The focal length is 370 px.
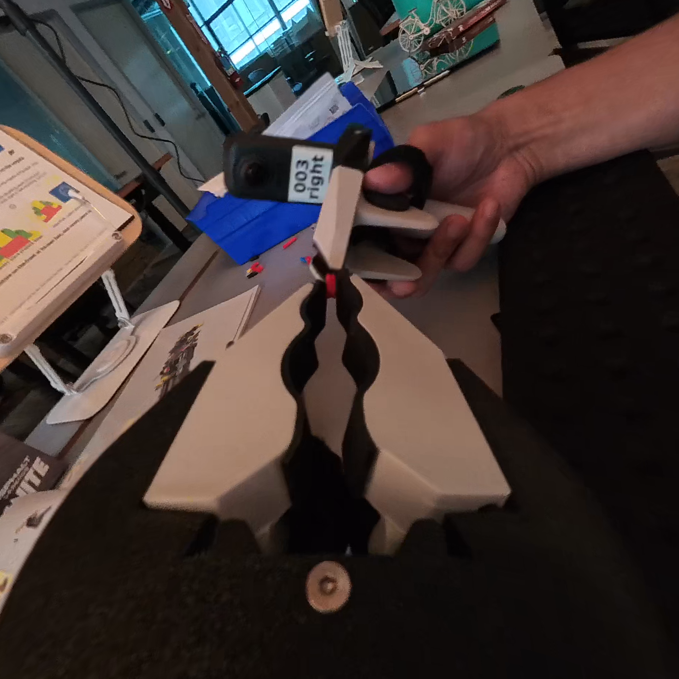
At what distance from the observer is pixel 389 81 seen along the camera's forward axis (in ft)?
3.257

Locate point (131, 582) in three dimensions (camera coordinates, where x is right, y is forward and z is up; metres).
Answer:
(-0.030, 0.054, -0.034)

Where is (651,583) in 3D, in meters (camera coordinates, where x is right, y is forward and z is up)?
(0.096, 0.118, -0.074)

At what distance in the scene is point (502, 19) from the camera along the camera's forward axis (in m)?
0.772

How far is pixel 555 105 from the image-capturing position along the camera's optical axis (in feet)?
0.759

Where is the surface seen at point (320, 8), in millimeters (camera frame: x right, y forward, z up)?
(-64, 1189, 1097)

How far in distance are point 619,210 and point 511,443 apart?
224mm

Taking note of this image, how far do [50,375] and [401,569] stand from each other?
609 mm

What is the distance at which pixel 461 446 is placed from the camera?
0.075 metres

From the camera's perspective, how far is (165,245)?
432.7 centimetres

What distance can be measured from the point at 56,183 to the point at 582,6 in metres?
0.921

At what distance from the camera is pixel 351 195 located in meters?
0.169

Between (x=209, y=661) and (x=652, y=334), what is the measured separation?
20.1 centimetres

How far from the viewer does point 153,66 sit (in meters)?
4.767

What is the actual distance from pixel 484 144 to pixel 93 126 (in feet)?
16.785

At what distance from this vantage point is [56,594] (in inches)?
2.08

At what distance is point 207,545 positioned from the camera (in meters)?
0.060
